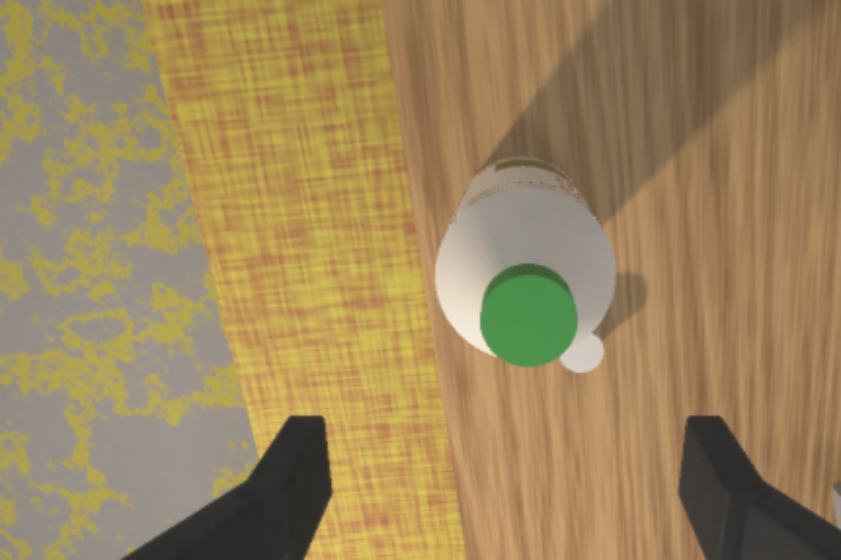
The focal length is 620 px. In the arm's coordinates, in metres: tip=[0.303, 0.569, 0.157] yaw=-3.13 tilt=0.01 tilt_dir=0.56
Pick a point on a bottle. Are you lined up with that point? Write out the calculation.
Bottle: pixel (523, 246)
Going straight down, the gripper lands at: (507, 321)
Error right in the picture ≈ 0.005 m
Error up in the picture ≈ 0.018 m
Picture right, in the arm's axes = (cos(yaw), sin(yaw)) = (cos(-3.13), sin(-3.13)) = (-1.000, -0.012)
Picture up, in the arm's axes = (-sin(yaw), cos(yaw)) = (0.012, -1.000)
Move = error right × picture right + error up × picture up = 0.005 × (-1.000, -0.012) + 0.018 × (0.012, -1.000) = (-0.005, -0.018) m
Target = tip + move = (0.303, 0.569) + (-0.005, -0.018) = (0.298, 0.551) m
Distance to move = √((-0.005)² + (-0.018)²) = 0.019 m
Lined up (within 0.02 m)? 0.019 < 0.02, so yes
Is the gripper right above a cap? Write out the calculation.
Cap: pixel (584, 354)
Going straight down, the gripper lands at: (507, 321)
Error right in the picture ≈ 0.041 m
Error up in the picture ≈ -0.066 m
Picture right, in the arm's axes = (cos(yaw), sin(yaw)) = (cos(-3.13), sin(-3.13)) = (-1.000, -0.012)
Picture up, in the arm's axes = (-sin(yaw), cos(yaw)) = (0.012, -1.000)
Move = error right × picture right + error up × picture up = 0.041 × (-1.000, -0.012) + (-0.066) × (0.012, -1.000) = (-0.042, 0.066) m
Target = tip + move = (0.303, 0.569) + (-0.042, 0.066) = (0.261, 0.635) m
Distance to move = √((-0.042)² + 0.066²) = 0.078 m
Lined up (within 0.02 m)? 0.078 ≥ 0.02, so no
